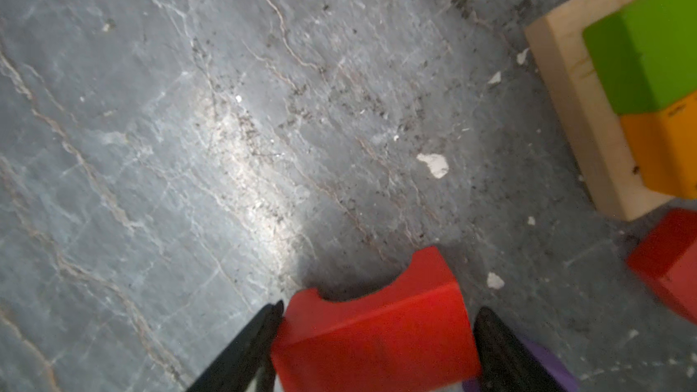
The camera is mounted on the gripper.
Q1. Is the green bar inside a full-height crop that spans from the image's right edge to the gripper?
A1. yes

Q2. Cropping away the upper part of the picture bit by bit, which of the orange-red block at pixel (372, 351) or the green bar is the last to remain?
A2. the orange-red block

Q3. If the camera image were flipped horizontally, on which side of the green bar would the orange-red block at pixel (372, 351) appear, left or right?
A3. right

Q4. If this photo were turned upside down, which would then appear higher in it: the orange-red block at pixel (372, 351) or the green bar?
A4. the orange-red block

